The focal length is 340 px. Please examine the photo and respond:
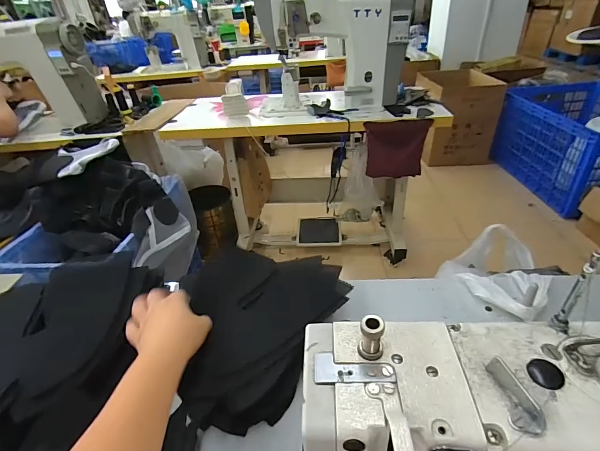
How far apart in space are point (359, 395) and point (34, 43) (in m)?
1.87

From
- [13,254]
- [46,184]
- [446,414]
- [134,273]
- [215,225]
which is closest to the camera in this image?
[446,414]

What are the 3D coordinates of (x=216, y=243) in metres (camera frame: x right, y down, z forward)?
(-0.453, 0.097, 1.824)

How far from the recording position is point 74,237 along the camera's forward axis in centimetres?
116.6

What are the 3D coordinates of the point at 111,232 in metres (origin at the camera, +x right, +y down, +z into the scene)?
(-0.621, 0.024, 1.110)

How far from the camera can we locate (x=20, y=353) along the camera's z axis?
1.354 feet

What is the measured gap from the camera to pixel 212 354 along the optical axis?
1.386ft

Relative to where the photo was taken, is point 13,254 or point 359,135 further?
point 359,135

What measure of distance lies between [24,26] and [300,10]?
1.12 m

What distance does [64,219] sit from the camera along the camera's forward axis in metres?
1.20

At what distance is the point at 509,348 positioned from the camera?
239 mm

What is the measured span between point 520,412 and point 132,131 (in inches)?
63.67

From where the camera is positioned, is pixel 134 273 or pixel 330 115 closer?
pixel 134 273

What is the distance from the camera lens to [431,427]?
202 millimetres

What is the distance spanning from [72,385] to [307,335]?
0.956ft

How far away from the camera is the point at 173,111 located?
1.65 meters

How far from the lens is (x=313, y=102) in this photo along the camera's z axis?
1.51 m

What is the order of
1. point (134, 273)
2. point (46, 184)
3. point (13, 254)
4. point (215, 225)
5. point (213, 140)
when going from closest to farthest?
point (134, 273)
point (13, 254)
point (46, 184)
point (213, 140)
point (215, 225)

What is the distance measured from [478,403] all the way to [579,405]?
0.06 m

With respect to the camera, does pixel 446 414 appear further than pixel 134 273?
No

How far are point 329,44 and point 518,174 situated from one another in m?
1.68

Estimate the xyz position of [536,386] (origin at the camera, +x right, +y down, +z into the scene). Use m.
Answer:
(0.151, 0.103, 0.216)

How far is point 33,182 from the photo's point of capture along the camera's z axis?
1.38m
